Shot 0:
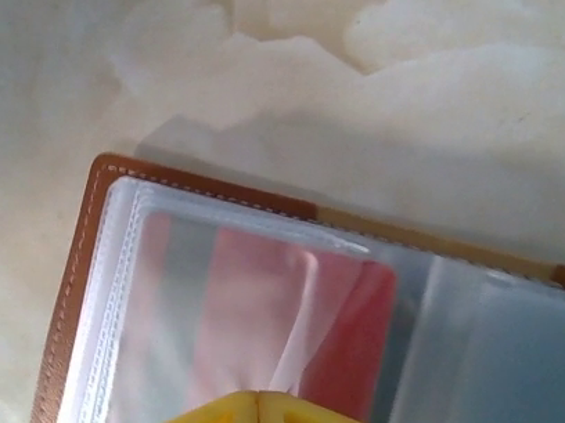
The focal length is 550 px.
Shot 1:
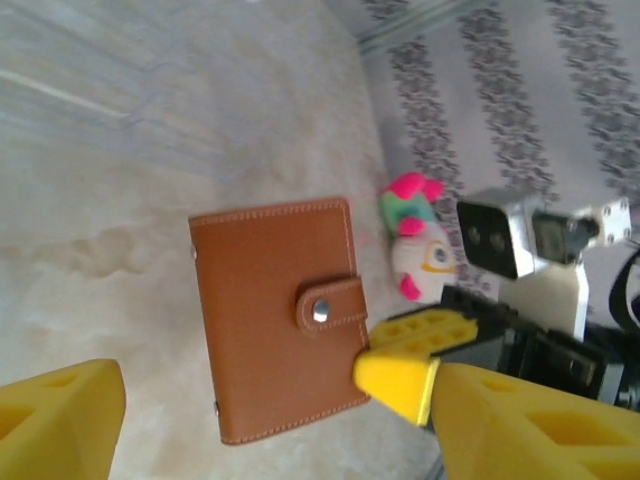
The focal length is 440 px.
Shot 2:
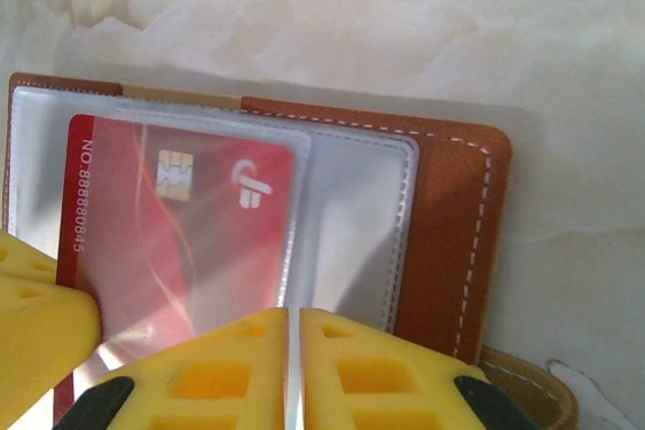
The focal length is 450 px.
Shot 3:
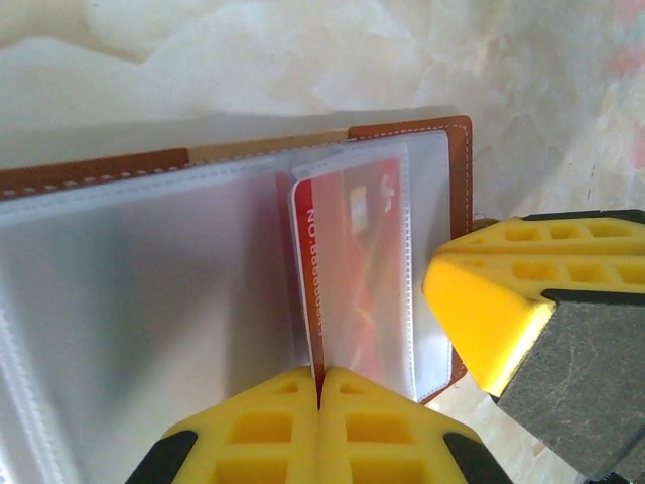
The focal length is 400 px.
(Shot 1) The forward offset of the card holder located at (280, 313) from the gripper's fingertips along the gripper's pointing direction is 3.7 in.
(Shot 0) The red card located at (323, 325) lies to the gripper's right.
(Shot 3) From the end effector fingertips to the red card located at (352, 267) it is 1.3 in.
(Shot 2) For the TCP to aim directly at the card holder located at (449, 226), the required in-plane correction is 1.1 in to the right and 1.0 in up.
